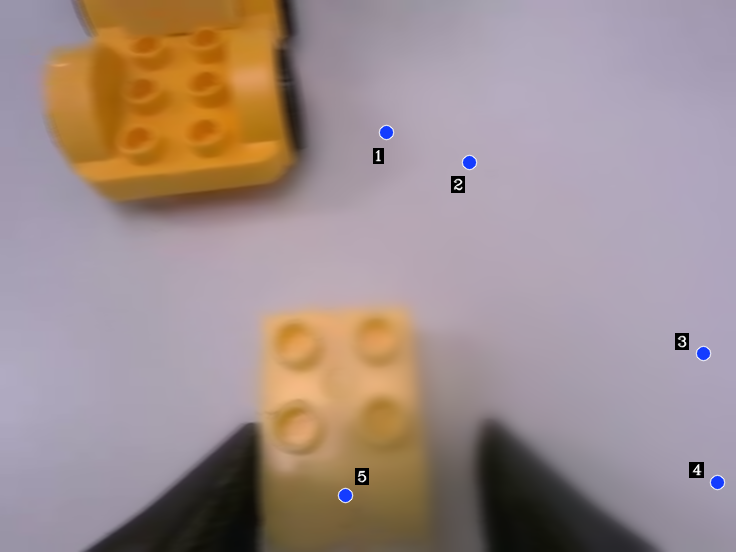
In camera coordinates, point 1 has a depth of 13.8 cm.
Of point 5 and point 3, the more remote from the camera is point 3.
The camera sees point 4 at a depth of 10.0 cm.
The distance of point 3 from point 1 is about 10.4 cm.
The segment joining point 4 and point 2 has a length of 9.9 cm.
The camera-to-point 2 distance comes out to 13.4 cm.
